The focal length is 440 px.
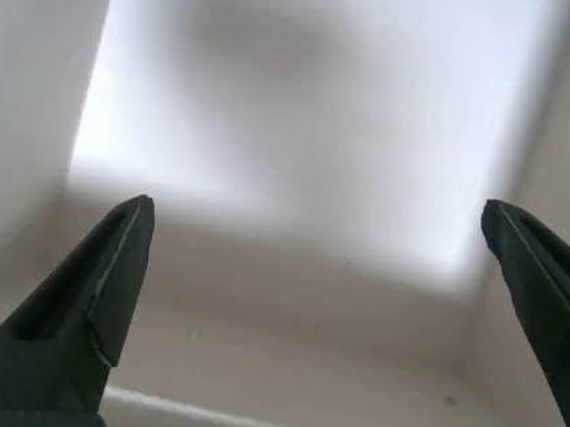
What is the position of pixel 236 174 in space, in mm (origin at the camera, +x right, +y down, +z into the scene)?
(-35, -29, 325)

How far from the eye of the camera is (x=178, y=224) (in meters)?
0.32

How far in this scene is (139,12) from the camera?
309mm

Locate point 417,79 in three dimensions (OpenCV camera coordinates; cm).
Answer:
(10.1, -10.3, 33.5)

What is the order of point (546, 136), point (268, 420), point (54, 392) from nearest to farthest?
point (54, 392), point (268, 420), point (546, 136)

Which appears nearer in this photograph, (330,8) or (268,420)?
(268,420)

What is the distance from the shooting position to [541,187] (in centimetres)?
30.2

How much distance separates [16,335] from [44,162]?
0.747 ft

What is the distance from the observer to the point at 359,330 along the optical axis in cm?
33.8

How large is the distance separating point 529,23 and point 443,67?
6.7cm

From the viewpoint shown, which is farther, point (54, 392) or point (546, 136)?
point (546, 136)

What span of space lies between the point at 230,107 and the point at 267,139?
36mm

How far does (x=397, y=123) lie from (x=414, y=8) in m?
0.09

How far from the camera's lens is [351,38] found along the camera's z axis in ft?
1.08

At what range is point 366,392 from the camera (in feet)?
0.86

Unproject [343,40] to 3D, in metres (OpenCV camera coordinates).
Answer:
(0.044, -0.129, 0.328)

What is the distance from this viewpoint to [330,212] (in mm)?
334

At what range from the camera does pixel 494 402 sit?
0.945ft

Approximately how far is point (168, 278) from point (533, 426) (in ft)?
0.83

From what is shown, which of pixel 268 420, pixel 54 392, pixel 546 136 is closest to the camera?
pixel 54 392

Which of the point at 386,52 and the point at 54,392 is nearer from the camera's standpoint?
the point at 54,392

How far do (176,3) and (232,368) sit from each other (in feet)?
0.83

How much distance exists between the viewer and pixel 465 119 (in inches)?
13.41
